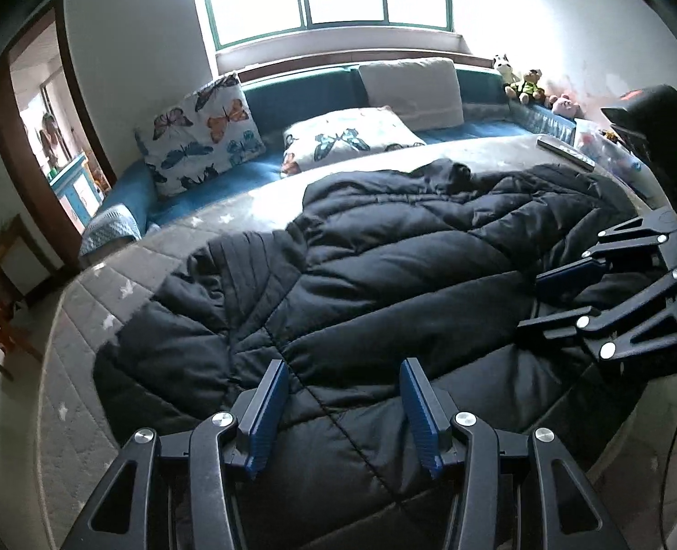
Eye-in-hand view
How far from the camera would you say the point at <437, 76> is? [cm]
127.5 cm

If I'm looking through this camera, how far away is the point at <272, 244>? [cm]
19.1 cm

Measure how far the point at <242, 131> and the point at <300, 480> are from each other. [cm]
148.5 cm

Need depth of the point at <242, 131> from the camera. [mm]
1245 mm

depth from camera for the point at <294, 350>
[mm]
137 mm

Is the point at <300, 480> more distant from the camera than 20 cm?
no

